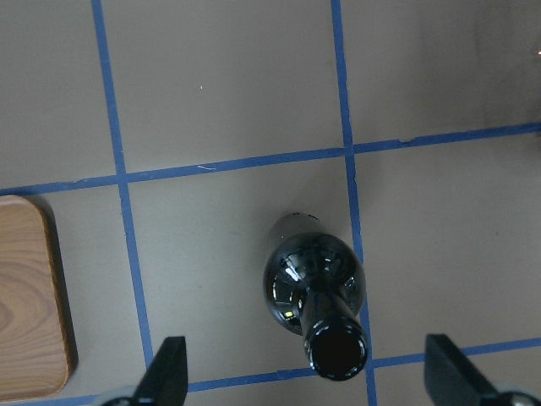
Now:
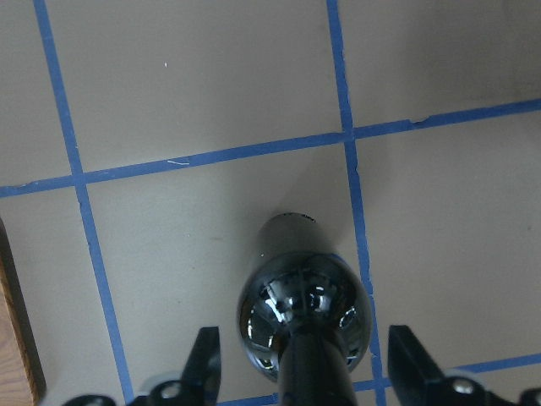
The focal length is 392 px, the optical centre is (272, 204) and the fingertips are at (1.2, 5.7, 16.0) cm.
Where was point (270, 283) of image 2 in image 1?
[289, 256]
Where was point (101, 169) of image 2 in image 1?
[141, 171]
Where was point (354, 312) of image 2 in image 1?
[353, 281]
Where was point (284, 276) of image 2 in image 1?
[299, 250]
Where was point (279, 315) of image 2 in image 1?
[295, 276]
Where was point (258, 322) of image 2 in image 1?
[280, 285]
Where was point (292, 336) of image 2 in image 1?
[307, 288]
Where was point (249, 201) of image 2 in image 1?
[264, 202]
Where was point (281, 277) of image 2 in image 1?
[296, 251]
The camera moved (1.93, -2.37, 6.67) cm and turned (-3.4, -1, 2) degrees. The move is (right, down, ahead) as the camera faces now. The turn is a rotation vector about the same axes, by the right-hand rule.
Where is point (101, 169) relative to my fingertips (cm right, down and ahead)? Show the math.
Same point in image 1: (141, 171)
Lens distortion: small
With the camera's turn undone = (141, 171) rotated by (3.4, 1, -2) degrees = (146, 152)
Disparity in x = 146 − 101 = 45 px
Pixels from centre = 146 − 272 = -126 px
Depth = (focal length × move right − pixels from centre × move ahead) / disparity = (392 × 1.93 − (-126) × 6.67) / 45 = (756.56 − (-840.42)) / 45 = 1596.98 / 45 = 35.5 cm
Right of the camera = (x − centre x) × depth / focal length = (101 − 272) × 35.5 / 392 = -15.5 cm
Down from the camera = (y − centre y) × depth / focal length = (169 − 204) × 35.5 / 392 = -3.2 cm
Offset = (right, down, depth) − fingertips = (-15.5, -3.2, 35.5) − (1.2, 5.7, 16.0) = (-16.7, -8.9, 19.5) cm
Would closing now pinch that exact spot? no
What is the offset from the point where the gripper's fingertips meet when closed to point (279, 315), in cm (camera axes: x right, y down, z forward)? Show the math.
Same point in image 1: (295, 276)
Lens distortion: small
With the camera's turn undone = (295, 276) rotated by (3.4, 1, -2) degrees = (304, 251)
Disparity in y = 251 − 315 = -64 px
Pixels from centre = 251 − 204 = 47 px
Depth = (focal length × move down − pixels from centre × move ahead) / disparity = (392 × (-2.37) − 47 × 6.67) / (-64) = (-929.04 − 313.49) / (-64) = -1242.53 / (-64) = 19.4 cm
Right of the camera = (x − centre x) × depth / focal length = (279 − 272) × 19.4 / 392 = 0.3 cm
Down from the camera = (y − centre y) × depth / focal length = (315 − 204) × 19.4 / 392 = 5.5 cm
Offset = (right, down, depth) − fingertips = (0.3, 5.5, 19.4) − (1.2, 5.7, 16.0) = (-0.9, -0.2, 3.4) cm
Would closing now pinch that exact spot? no
